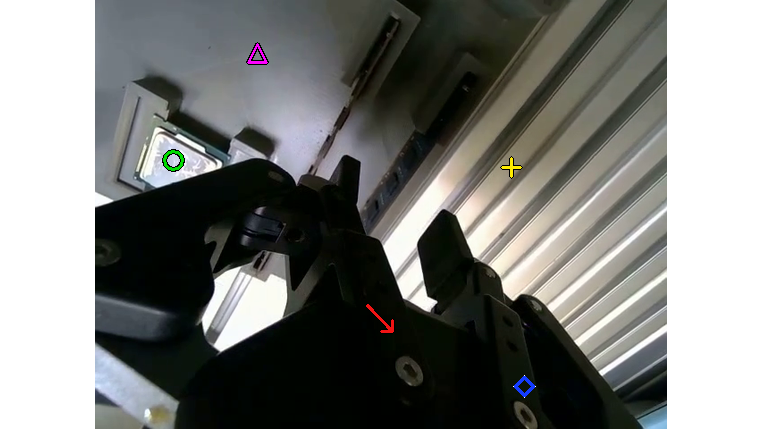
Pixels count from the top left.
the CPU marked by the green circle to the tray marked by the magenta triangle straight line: 63mm
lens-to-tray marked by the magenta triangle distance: 153mm
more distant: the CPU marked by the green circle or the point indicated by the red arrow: the CPU marked by the green circle
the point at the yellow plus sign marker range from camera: 184mm
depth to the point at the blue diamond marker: 70mm
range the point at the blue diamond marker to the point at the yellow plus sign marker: 134mm
